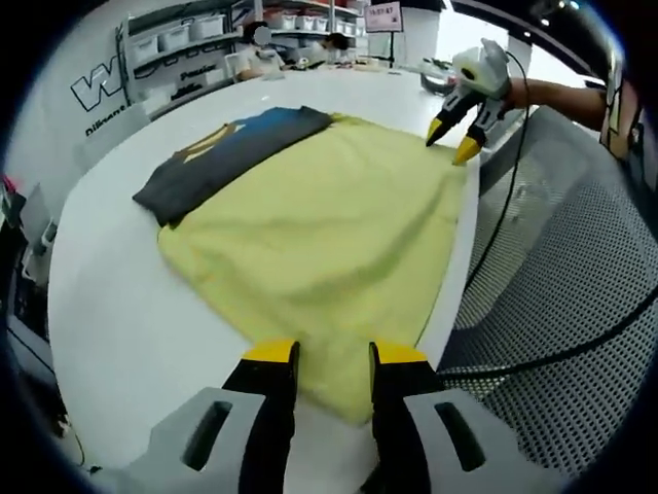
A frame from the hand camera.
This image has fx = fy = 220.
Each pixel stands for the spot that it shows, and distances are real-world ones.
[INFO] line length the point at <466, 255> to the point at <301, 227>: 14.6 centimetres.
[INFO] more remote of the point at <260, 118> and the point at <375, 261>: The point at <260, 118>.
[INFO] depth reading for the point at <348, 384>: 10.8 centimetres.
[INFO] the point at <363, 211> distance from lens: 19.3 centimetres.
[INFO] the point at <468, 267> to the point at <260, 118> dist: 42.0 centimetres.
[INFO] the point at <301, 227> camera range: 17.9 centimetres.
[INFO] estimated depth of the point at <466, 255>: 16.7 centimetres.
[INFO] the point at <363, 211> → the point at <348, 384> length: 14.1 centimetres.
